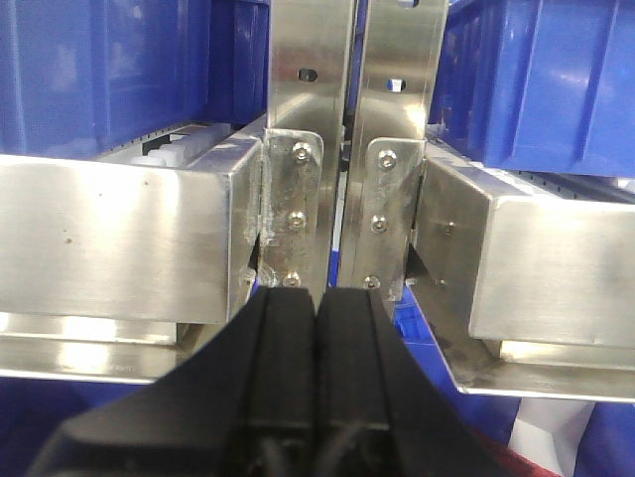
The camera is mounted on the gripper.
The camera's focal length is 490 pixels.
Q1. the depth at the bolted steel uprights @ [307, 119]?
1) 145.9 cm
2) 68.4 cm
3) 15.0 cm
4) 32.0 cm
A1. 4

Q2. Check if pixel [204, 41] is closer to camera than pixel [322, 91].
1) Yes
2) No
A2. 2

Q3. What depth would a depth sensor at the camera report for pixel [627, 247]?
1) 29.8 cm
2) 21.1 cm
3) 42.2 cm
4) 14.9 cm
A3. 2

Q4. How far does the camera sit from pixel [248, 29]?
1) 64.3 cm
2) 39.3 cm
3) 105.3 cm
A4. 1

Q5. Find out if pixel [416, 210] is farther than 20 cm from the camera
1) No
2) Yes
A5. 2

